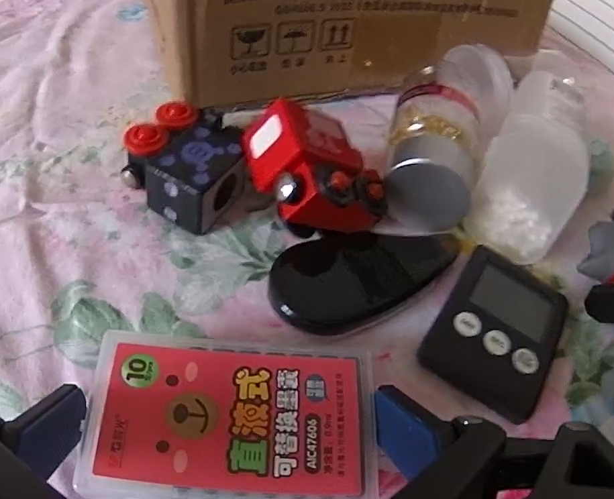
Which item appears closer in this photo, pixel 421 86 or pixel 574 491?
pixel 574 491

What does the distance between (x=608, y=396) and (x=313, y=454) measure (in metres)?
0.140

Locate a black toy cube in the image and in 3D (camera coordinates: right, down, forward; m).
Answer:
(195, 176), at (-0.043, -0.029, 0.190)

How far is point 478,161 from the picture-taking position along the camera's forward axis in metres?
0.213

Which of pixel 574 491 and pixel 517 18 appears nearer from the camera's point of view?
pixel 574 491

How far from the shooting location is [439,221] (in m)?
0.214

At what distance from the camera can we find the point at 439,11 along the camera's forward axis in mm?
257

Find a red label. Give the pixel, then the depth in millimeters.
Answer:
[225, 430], 131 millimeters

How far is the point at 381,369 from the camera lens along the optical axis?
0.177 m

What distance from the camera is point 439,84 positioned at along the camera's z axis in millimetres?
231

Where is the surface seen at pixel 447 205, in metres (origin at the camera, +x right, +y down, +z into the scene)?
(0.060, -0.019, 0.206)

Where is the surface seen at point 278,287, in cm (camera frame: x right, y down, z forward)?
(-1.0, 1.4, 18.1)

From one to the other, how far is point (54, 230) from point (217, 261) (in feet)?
0.242

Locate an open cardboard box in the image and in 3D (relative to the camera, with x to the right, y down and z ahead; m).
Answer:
(337, 3), at (0.019, -0.125, 0.234)

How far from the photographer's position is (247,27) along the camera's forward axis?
22.6 centimetres

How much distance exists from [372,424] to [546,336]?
0.312ft

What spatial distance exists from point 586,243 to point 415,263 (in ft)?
0.381

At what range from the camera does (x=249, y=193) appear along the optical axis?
0.737ft

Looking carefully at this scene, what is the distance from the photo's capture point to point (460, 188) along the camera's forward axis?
198 mm
